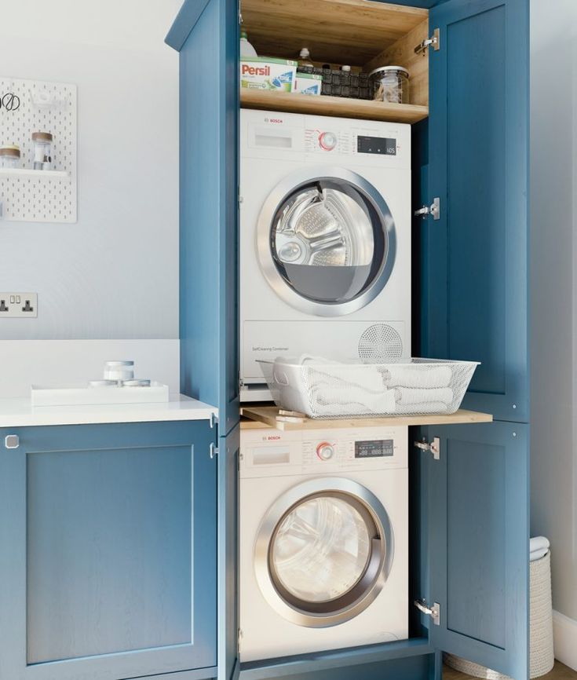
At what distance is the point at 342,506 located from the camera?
2.12m

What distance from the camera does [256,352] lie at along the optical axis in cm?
206

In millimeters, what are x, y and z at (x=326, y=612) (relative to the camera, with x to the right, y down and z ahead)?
(122, 884, 2078)

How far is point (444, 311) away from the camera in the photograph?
2.18 m

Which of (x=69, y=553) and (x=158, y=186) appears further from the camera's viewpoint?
(x=158, y=186)

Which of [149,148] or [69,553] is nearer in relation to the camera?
[69,553]

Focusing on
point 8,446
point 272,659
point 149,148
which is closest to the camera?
point 8,446

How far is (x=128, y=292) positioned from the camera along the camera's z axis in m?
2.47

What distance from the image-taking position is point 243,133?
204cm

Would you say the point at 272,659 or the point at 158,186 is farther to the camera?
the point at 158,186

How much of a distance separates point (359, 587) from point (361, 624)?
0.38ft

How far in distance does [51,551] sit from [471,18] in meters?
2.06

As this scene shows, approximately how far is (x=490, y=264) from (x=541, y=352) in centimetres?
62

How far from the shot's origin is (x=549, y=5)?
7.93 feet

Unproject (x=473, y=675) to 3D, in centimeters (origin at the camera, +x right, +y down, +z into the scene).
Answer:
(65, 118, 225)

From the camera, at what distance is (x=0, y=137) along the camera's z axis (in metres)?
2.33

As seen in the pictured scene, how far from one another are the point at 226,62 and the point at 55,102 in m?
0.92

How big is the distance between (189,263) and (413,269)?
2.62 ft

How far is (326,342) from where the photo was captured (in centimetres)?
213

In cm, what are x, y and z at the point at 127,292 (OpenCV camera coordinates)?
(-62, -18, 247)

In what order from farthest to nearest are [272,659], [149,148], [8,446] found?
[149,148], [272,659], [8,446]

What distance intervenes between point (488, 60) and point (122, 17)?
1387 millimetres

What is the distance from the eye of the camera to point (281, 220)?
6.89 ft
